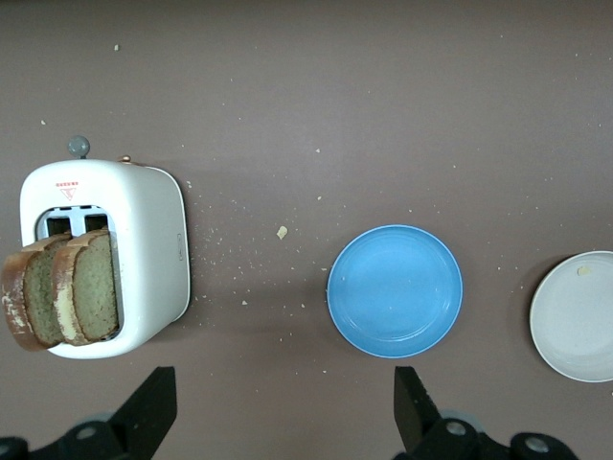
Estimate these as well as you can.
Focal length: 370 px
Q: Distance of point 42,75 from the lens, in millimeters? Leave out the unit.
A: 539
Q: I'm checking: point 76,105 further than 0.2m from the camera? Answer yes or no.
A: Yes
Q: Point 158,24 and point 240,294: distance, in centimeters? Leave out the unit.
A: 41.4
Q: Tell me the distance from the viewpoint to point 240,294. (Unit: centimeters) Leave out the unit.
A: 56.4
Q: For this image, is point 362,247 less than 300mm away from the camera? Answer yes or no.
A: No
